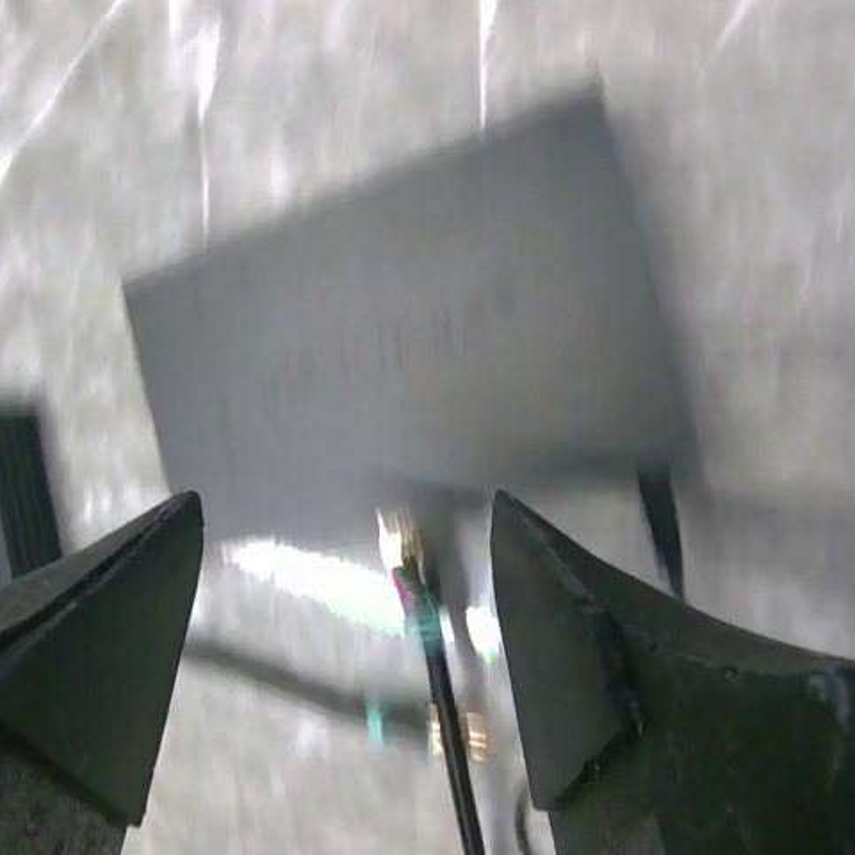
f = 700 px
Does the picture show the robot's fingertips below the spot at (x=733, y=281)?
Yes.
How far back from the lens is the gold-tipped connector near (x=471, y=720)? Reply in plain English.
Around 21.9 centimetres.
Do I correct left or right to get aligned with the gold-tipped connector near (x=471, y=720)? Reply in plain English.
Right, as far as I can tell.
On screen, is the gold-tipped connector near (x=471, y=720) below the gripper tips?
Yes.
